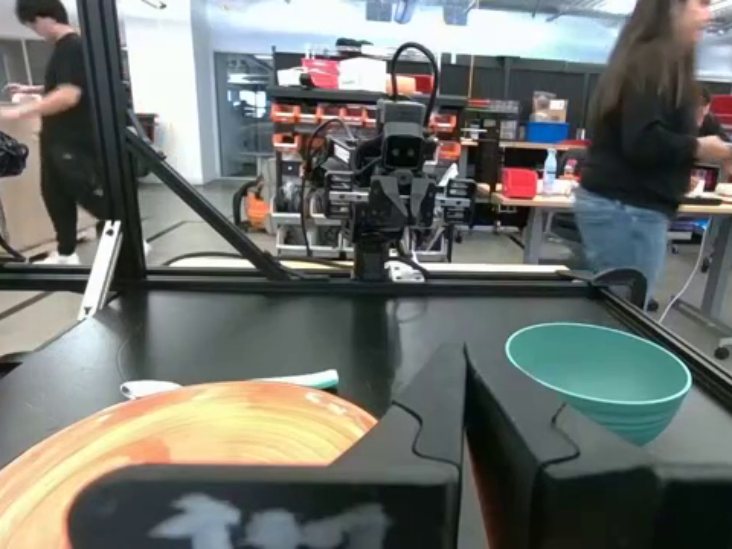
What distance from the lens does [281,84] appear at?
210.3cm

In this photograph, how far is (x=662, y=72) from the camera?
123.0 centimetres

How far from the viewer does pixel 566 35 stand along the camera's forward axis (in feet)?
13.172

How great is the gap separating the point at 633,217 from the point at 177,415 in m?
1.338

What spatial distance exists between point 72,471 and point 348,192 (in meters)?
0.382

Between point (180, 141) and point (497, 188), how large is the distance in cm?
358.7

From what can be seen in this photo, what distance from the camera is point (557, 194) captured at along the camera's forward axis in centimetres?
210.9

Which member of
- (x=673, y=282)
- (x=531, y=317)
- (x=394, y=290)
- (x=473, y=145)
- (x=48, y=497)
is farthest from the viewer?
(x=673, y=282)

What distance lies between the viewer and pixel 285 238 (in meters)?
2.227

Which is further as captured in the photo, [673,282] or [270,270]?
[673,282]

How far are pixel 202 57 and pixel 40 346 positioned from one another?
4690mm

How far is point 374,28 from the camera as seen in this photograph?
4395 mm

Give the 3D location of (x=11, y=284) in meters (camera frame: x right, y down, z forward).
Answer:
(-0.499, 0.014, 0.738)

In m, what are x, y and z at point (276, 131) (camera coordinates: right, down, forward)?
(-0.370, -0.602, 2.108)

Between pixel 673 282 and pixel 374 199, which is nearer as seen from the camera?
pixel 374 199

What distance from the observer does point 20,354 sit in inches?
21.18

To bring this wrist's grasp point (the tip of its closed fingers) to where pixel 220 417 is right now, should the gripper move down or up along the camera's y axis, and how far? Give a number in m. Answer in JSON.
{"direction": "down", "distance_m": 0.100}

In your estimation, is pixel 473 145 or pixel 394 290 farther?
pixel 473 145

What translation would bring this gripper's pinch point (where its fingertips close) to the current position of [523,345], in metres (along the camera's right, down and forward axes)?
(0.130, 0.049, 0.346)

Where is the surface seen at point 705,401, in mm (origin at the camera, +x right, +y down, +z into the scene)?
(338, 127, 454)

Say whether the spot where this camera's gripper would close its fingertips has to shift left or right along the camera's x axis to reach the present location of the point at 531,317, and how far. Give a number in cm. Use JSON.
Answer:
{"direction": "right", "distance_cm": 20.6}

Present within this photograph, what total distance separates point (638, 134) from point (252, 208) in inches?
109.03

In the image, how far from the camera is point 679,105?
1.243m

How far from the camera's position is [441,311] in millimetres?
667

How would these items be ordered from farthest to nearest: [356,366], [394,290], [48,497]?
[394,290] > [356,366] > [48,497]

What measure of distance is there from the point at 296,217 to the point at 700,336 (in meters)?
1.989

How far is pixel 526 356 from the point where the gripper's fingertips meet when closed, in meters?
0.379
